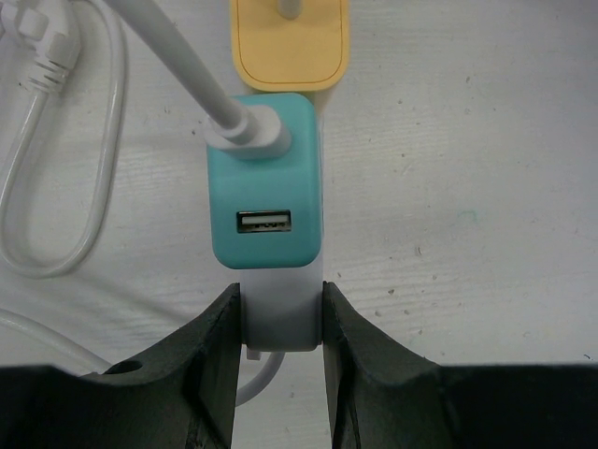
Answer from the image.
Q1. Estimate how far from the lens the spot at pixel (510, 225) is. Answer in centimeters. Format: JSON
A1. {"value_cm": 22.3}

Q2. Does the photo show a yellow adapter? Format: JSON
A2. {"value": true}

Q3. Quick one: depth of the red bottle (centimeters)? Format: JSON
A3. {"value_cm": null}

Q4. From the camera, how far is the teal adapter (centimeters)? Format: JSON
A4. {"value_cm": 10.3}

